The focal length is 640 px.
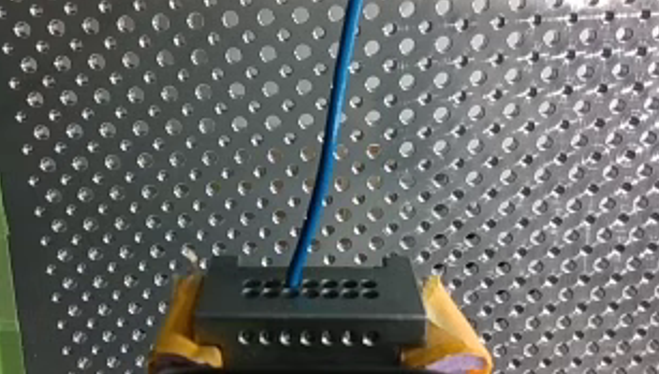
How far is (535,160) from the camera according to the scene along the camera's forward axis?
394 millimetres

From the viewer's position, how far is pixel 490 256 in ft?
1.36

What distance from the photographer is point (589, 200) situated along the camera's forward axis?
1.320 ft

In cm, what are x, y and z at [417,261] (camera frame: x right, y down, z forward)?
(5.6, 4.7, 41.4)

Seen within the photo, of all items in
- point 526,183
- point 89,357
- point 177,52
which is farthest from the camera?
point 89,357

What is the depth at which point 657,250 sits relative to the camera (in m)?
0.41

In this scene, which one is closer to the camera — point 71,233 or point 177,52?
point 177,52

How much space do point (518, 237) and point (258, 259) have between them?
0.537 ft

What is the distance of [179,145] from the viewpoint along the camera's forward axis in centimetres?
38.8

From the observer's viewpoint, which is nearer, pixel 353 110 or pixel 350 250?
pixel 353 110

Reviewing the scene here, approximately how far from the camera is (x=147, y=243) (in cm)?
40.7

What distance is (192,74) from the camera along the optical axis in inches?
14.79

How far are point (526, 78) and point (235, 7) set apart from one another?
17.1cm

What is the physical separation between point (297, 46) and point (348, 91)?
0.04 meters

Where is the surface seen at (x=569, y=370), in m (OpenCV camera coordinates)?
(0.161, 0.123, 0.438)

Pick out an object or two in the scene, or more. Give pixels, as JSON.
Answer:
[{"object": "grey connector", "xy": [310, 304]}]

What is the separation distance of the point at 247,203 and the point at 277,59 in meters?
0.09

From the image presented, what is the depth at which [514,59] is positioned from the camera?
0.38 meters
